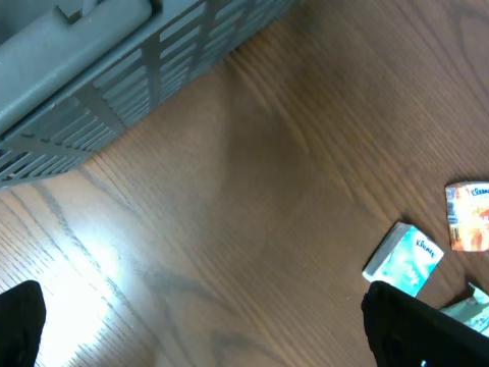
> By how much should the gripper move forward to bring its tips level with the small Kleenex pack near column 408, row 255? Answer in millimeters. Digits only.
209
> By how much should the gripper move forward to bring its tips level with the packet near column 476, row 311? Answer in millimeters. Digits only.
189
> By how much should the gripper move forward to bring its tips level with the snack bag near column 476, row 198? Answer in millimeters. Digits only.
241
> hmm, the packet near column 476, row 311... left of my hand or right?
right
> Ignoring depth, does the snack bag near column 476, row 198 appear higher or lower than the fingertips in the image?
higher
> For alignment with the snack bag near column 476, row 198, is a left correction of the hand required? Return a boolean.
false
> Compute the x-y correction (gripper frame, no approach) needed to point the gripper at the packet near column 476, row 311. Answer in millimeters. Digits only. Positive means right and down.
(300, 209)
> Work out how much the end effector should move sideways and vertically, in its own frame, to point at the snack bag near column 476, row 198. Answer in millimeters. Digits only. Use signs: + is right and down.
(297, 97)
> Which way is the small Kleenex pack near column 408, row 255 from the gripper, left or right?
right
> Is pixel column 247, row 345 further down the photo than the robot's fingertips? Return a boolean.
true
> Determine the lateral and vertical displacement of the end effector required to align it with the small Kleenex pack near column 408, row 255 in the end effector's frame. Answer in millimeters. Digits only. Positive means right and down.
(219, 148)
